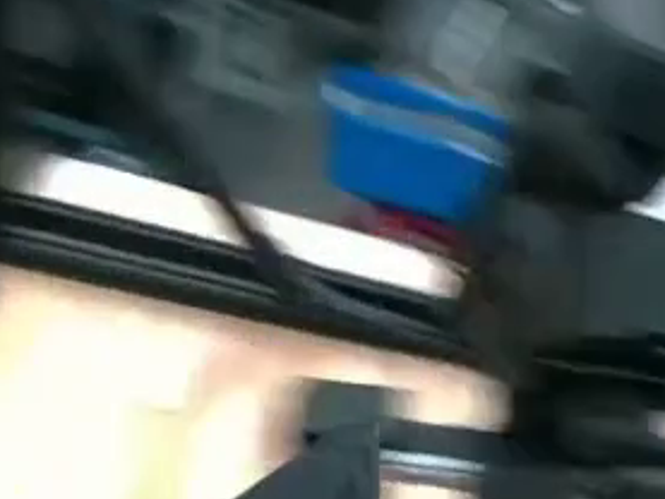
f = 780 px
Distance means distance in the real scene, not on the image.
### what is distance between the spot at pixel <644, 459> and the spot at pixel <397, 337>
Roughly is fine. Reply in plain English.
15 inches or so.

### which is deeper the spot at pixel <181, 389> or the spot at pixel <627, 449>
Reply in plain English.
The spot at pixel <181, 389> is more distant.

### Is the spot at pixel <356, 277> at a shallower depth than the spot at pixel <644, 459>? True or false?
false

